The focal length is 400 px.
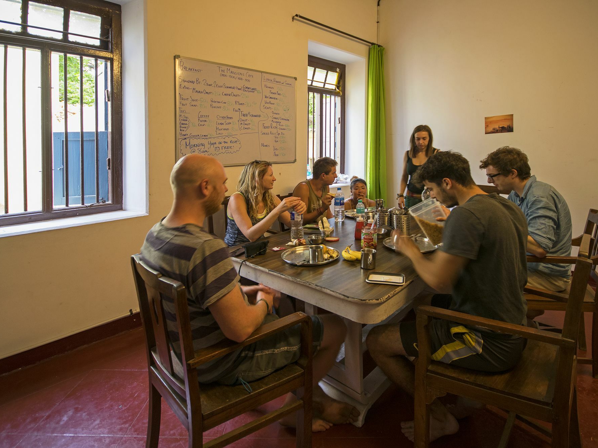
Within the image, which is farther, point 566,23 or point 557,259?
point 566,23

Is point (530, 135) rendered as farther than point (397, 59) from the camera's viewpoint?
No

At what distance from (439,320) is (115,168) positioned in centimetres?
253

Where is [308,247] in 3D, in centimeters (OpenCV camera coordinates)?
(5, 12, 211)

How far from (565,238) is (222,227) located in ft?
8.18

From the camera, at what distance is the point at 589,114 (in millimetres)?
3597

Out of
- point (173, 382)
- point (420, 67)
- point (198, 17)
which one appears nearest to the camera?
point (173, 382)

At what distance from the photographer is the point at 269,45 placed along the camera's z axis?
3.73 metres

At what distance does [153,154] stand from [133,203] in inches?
15.9

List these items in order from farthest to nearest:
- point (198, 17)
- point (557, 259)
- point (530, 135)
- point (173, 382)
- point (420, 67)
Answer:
point (420, 67)
point (530, 135)
point (198, 17)
point (557, 259)
point (173, 382)

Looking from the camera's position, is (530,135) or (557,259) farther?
(530,135)

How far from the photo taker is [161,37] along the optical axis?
9.46ft

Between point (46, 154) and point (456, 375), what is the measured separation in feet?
8.93

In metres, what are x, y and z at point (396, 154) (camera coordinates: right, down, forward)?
(1.26, -0.90, 5.09)

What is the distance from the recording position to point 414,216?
5.94ft

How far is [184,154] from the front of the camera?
3129 millimetres

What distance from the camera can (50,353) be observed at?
2497mm

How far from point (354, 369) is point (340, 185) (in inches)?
130

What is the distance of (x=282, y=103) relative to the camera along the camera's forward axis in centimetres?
392

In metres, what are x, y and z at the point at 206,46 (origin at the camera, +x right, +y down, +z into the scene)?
(-0.74, -1.43, 3.20)

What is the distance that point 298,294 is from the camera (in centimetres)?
172

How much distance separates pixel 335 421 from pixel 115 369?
135cm

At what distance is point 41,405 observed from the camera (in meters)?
2.04
